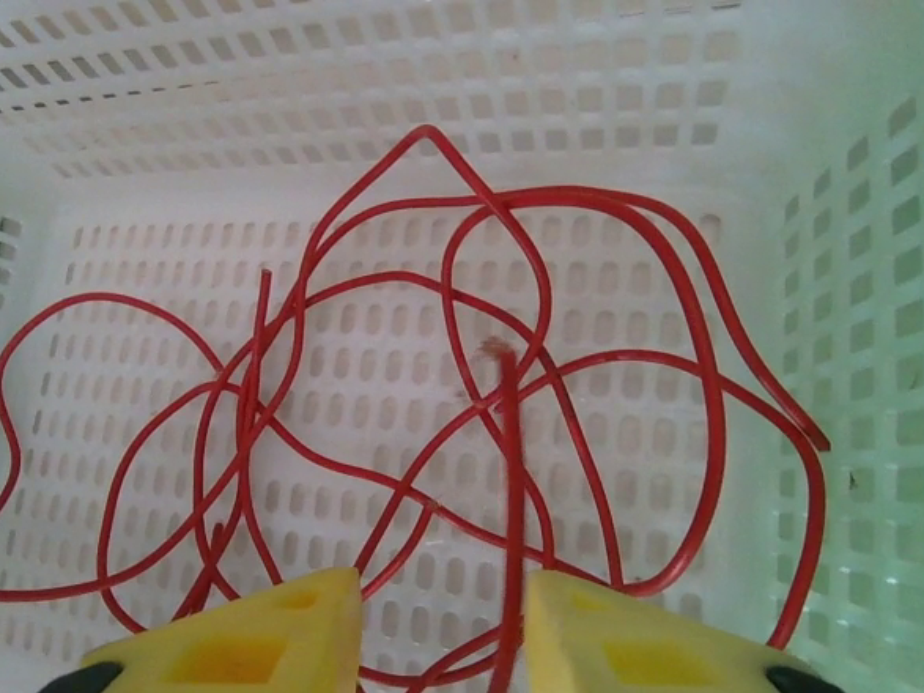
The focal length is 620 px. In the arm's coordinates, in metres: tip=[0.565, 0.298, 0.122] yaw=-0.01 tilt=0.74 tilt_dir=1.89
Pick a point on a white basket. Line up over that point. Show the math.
White basket: at (148, 148)
Where the gripper would land: (530, 563)
Offset right in the image ≈ -0.134 m
Offset up in the image ≈ 0.146 m
Image right, in the arm's axes = (cos(yaw), sin(yaw)) = (cos(-0.01), sin(-0.01)) = (1.000, -0.010)
Image up, in the arm's axes = (-sin(yaw), cos(yaw)) = (0.010, 1.000)
Move = offset right × image right + offset up × image up = -0.134 × (1.000, -0.010) + 0.146 × (0.010, 1.000) = (-0.133, 0.147) m
Goal = tip + move = (0.565, 0.298) + (-0.133, 0.147) = (0.432, 0.445) m
Length of the move = √((-0.133)² + 0.147²) = 0.198 m
Lined up before moving (within 0.02 m)? 0.198 ≥ 0.02, so no
